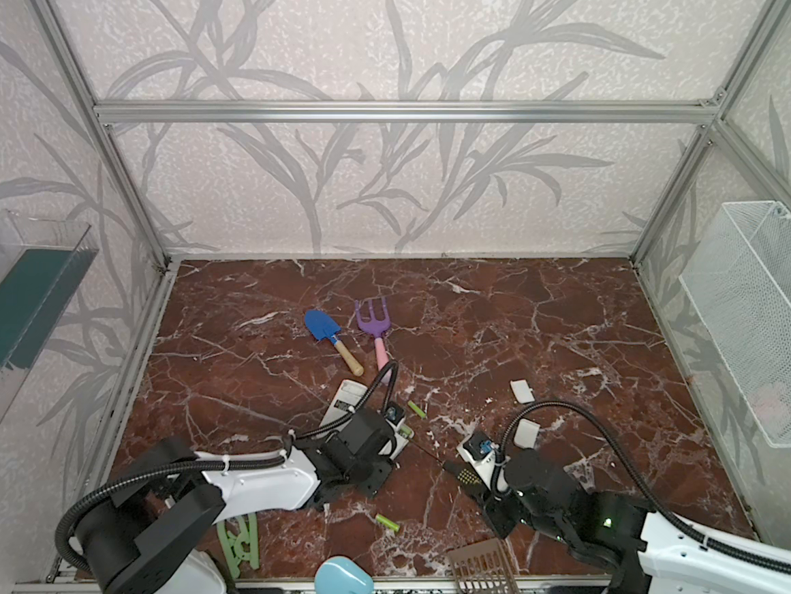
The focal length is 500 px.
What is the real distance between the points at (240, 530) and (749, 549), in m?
0.699
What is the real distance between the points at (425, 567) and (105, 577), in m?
0.520
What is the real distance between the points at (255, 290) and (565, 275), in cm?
74.7
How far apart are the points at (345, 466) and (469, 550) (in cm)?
28.7
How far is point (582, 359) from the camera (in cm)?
106.7
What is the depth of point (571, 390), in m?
1.016
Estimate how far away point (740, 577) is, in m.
0.495
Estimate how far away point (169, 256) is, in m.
1.280
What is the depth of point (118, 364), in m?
1.107
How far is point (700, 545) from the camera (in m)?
0.526
